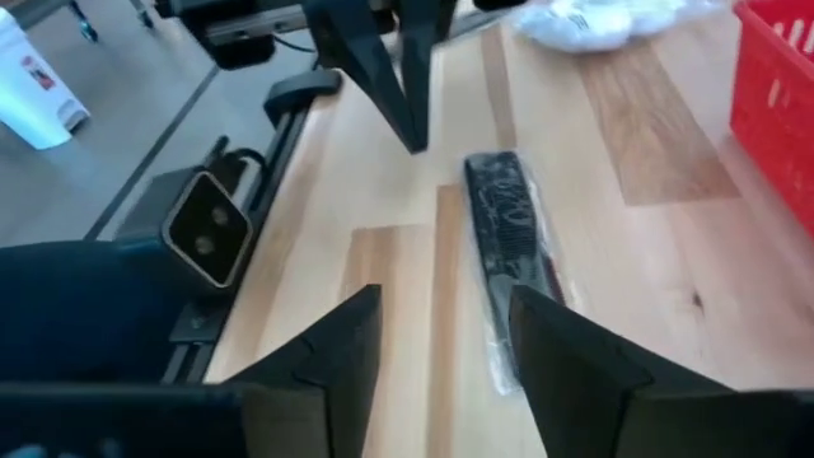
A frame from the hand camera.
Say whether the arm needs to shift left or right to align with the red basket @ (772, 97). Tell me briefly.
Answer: That's right.
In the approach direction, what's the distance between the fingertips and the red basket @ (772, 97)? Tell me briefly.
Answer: 0.069 meters forward.
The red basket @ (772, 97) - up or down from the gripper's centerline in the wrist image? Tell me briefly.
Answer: Nudge it up.
